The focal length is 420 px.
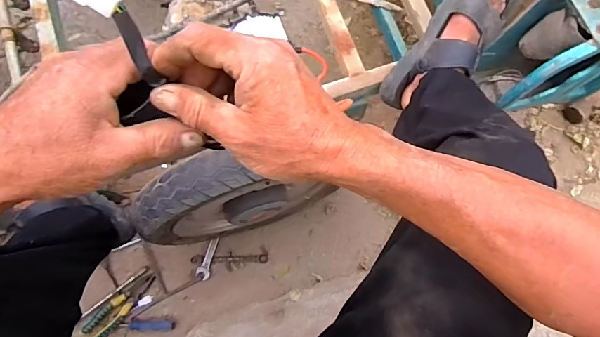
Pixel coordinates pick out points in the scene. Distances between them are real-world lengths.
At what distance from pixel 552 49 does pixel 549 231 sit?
1.797 feet

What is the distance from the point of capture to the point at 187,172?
656 mm

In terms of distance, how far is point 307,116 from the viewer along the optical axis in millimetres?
257

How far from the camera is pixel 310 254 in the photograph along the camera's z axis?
1.019 metres

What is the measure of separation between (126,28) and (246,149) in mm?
91

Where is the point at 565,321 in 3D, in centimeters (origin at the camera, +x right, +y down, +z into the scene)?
(16.7, 9.6, 25.1)

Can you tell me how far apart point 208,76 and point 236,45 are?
2.11 inches

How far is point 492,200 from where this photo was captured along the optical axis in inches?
10.00

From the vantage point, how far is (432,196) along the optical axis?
0.257 m

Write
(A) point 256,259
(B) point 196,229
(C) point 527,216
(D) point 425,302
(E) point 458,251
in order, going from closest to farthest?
(C) point 527,216
(E) point 458,251
(D) point 425,302
(B) point 196,229
(A) point 256,259

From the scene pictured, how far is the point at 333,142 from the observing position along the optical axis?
10.28 inches

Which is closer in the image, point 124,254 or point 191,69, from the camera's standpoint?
point 191,69

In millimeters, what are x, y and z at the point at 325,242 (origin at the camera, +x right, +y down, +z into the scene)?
(64, 179, 1020)

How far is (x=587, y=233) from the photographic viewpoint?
240 mm

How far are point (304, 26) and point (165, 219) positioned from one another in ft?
2.354

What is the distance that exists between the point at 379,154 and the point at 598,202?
98.9 centimetres

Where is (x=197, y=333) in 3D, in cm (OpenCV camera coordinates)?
(-22.9, 37.3, 97.7)

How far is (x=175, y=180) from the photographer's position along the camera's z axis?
0.661 meters

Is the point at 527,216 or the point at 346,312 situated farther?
the point at 346,312

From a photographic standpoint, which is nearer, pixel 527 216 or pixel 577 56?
pixel 527 216

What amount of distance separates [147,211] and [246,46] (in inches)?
19.71

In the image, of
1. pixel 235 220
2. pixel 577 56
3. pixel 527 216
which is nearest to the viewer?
pixel 527 216

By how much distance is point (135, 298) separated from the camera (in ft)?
3.317
